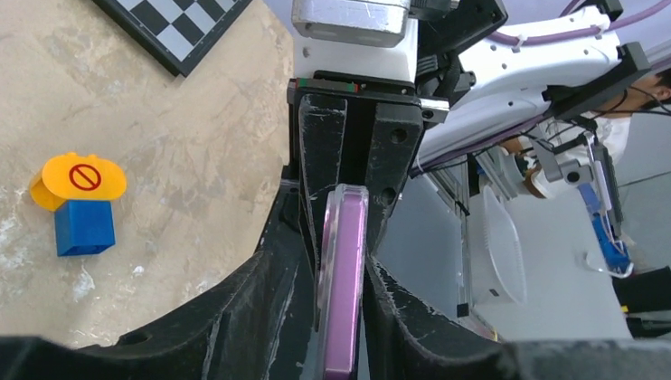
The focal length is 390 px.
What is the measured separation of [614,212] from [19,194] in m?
0.763

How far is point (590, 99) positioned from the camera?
41.5cm

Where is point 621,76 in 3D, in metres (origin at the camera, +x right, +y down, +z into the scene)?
(0.281, -0.111, 0.377)

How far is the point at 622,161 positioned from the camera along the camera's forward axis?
2629 mm

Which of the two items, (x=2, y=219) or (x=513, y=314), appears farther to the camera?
(x=513, y=314)

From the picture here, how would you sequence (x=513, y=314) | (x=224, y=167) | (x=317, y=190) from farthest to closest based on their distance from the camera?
(x=513, y=314) > (x=224, y=167) > (x=317, y=190)

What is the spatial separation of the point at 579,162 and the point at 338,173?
754 mm

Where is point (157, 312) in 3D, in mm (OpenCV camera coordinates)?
(-164, 113, 356)

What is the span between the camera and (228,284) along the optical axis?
10.6 centimetres

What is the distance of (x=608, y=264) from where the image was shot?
2316 mm

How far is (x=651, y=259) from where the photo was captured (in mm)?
2370

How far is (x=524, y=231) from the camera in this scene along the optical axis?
2456mm

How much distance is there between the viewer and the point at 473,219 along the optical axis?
1134mm

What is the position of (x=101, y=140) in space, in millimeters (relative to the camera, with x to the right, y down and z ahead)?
(-225, -47, 373)

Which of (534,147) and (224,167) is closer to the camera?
(224,167)

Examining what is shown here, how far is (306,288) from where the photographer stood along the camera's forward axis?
50.1 centimetres

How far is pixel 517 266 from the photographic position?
48.90 inches

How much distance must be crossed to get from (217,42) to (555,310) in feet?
7.369

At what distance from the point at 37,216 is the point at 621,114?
1.734m

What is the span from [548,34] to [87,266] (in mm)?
452

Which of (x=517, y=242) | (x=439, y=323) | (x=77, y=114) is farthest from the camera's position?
(x=517, y=242)

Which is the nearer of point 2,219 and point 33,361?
point 33,361

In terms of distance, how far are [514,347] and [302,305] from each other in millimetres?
477
